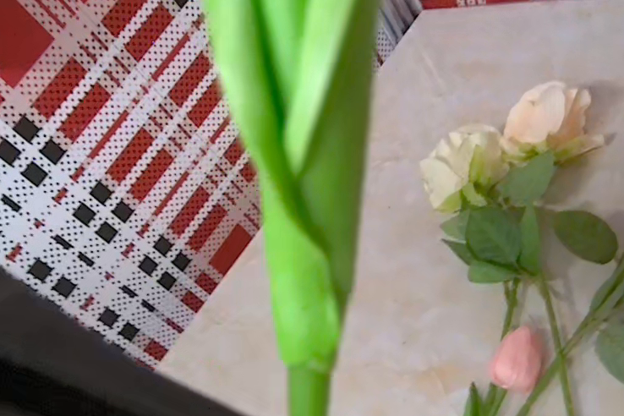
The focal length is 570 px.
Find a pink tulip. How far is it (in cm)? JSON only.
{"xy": [519, 360], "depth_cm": 40.1}
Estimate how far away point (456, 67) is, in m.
0.679
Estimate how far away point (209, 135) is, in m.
0.744
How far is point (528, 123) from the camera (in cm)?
49.9
